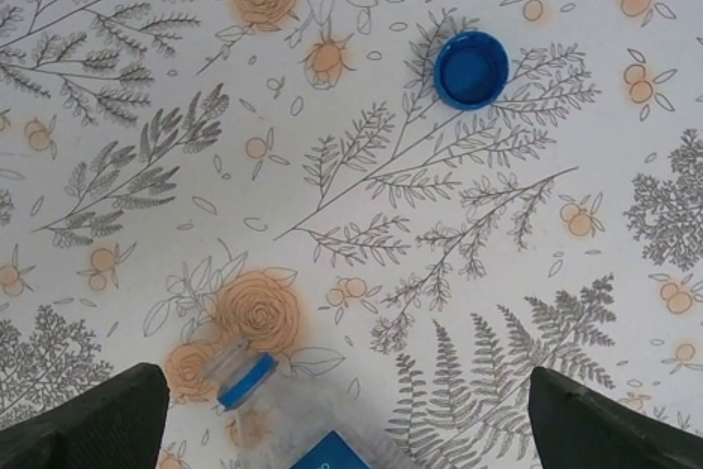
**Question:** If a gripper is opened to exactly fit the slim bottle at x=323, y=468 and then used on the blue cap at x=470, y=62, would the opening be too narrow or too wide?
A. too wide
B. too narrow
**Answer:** A.

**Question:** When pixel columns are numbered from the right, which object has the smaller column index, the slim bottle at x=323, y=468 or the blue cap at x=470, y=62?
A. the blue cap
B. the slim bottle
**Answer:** A.

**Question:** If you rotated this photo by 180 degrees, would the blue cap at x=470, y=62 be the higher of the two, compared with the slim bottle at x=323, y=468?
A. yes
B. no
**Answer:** B.

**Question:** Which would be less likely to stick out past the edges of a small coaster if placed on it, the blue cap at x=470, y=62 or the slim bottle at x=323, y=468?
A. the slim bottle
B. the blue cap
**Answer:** B.

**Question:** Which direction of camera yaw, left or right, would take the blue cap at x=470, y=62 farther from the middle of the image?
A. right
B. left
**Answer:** B.

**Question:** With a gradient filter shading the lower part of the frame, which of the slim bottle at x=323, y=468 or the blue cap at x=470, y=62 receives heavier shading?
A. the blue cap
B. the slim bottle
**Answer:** B.

